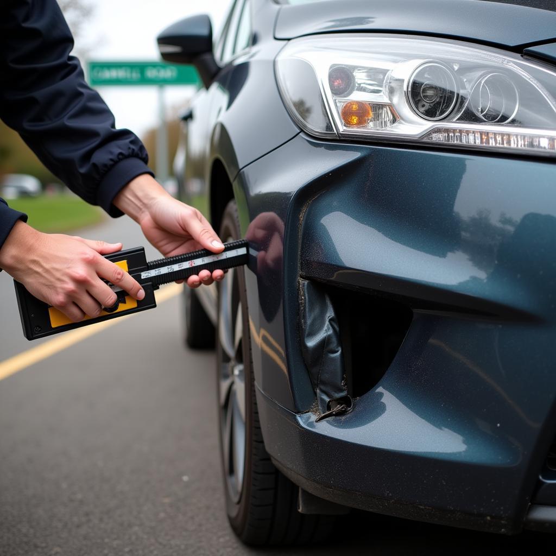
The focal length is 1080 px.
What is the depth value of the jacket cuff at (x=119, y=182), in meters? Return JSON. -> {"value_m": 1.84}
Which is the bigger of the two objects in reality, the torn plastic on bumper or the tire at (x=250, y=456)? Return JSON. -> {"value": "tire"}
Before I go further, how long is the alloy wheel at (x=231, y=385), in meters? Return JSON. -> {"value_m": 0.48}
